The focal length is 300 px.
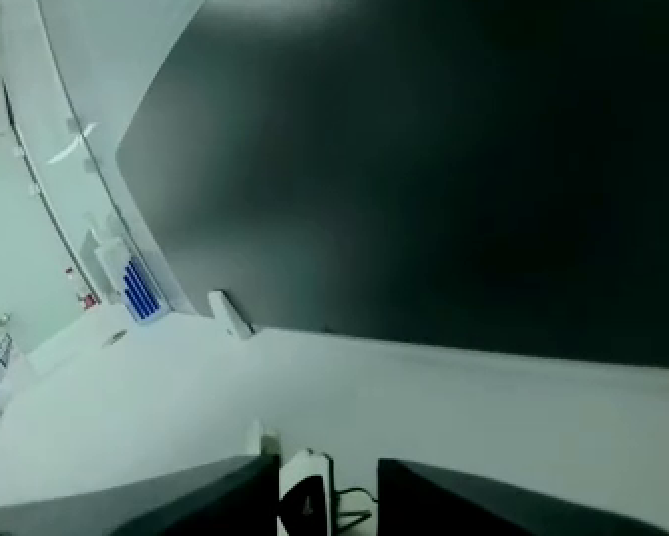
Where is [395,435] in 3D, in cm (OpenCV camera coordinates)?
(3.1, 8.3, 13.4)

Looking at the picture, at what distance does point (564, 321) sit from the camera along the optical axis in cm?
11.2

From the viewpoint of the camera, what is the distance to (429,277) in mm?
147

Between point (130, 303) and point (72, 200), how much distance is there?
1.432ft

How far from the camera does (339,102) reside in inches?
5.09

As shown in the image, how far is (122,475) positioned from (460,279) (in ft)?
0.907

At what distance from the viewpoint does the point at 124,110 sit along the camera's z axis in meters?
0.326

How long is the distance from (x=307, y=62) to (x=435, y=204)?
87mm

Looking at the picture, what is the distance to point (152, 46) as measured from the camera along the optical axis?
244 millimetres

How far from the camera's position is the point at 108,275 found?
506 mm

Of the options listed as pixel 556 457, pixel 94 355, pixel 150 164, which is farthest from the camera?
pixel 94 355

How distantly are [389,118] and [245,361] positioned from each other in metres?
0.231

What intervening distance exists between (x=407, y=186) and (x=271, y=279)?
0.458 ft

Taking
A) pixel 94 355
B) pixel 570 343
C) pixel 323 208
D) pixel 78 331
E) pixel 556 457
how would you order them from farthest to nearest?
1. pixel 78 331
2. pixel 94 355
3. pixel 323 208
4. pixel 570 343
5. pixel 556 457

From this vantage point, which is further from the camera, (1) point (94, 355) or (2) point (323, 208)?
(1) point (94, 355)

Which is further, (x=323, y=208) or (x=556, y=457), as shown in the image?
(x=323, y=208)

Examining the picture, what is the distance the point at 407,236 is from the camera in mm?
144

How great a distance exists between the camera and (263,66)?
5.57 inches

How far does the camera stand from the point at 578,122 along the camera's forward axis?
81mm

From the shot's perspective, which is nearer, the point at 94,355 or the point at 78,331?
the point at 94,355

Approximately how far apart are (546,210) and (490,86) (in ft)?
0.160

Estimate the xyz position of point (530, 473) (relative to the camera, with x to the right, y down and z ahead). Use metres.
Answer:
(0.079, 0.079, 0.090)

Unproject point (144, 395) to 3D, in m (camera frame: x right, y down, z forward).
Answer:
(-0.211, 0.136, 0.278)
